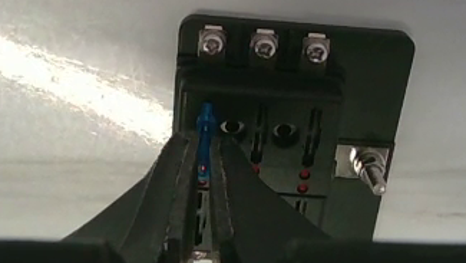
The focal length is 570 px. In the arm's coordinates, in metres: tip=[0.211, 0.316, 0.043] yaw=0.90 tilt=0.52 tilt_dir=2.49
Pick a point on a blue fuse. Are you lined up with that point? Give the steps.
Blue fuse: at (207, 121)
Going straight down, the gripper lands at: (194, 127)
Error right in the picture ≈ 0.003 m
Error up in the picture ≈ 0.002 m
Picture right, in the arm's axes = (cos(yaw), sin(yaw)) = (cos(0.90), sin(0.90)) = (0.622, 0.783)
Picture up, in the arm's axes = (-sin(yaw), cos(yaw)) = (-0.783, 0.622)
Move = error right × picture right + error up × picture up = 0.003 × (0.622, 0.783) + 0.002 × (-0.783, 0.622) = (0.000, 0.004) m
New position = tip + move = (0.211, 0.316) + (0.000, 0.004) = (0.211, 0.320) m
Length of the move = √(0.000² + 0.004²) = 0.004 m
Lined up (within 0.02 m)? 0.004 < 0.02, so yes
